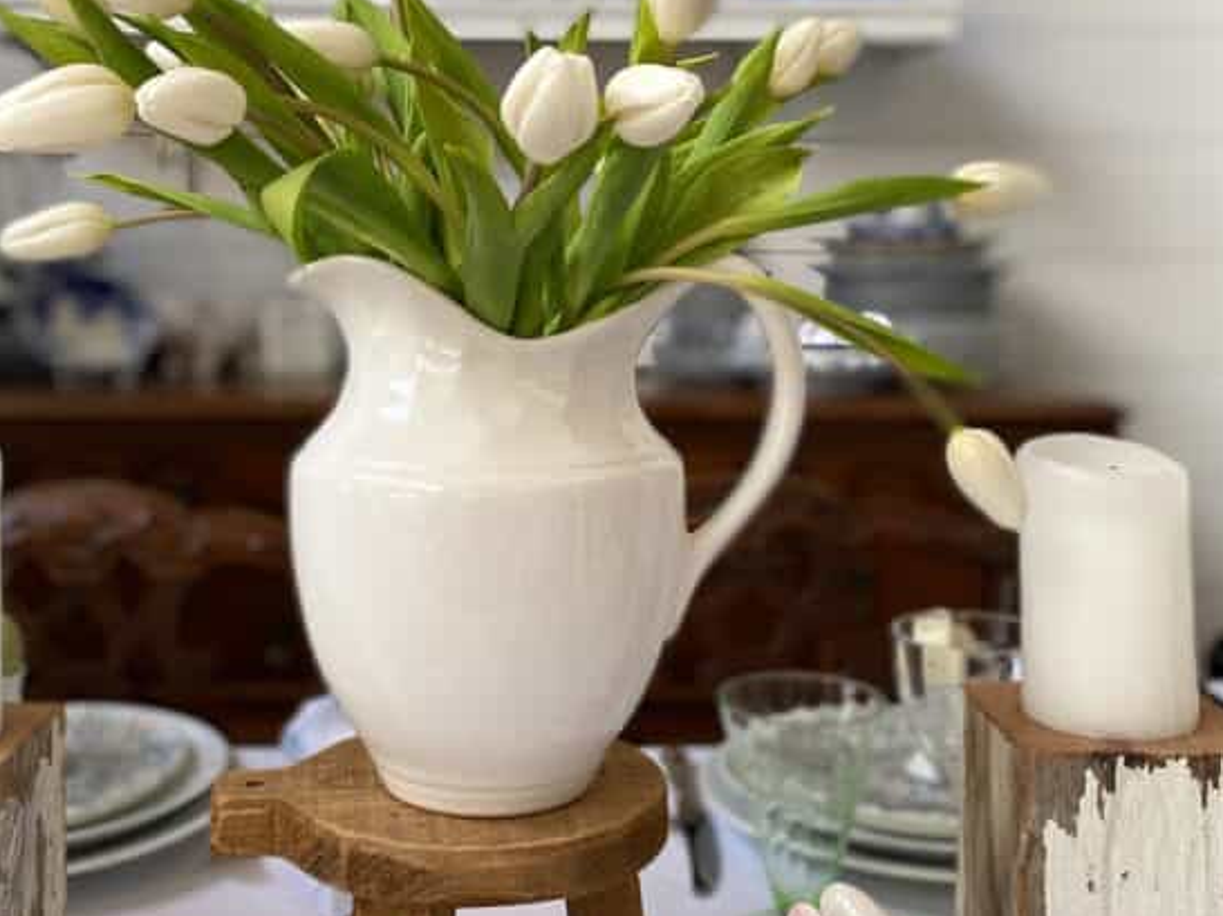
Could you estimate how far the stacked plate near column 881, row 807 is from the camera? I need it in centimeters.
149.1 cm
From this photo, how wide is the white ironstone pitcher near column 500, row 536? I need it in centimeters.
20.9 cm
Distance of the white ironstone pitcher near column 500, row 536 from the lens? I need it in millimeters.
1148 mm
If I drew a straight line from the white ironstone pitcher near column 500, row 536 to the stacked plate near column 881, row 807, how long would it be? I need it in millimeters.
437 mm
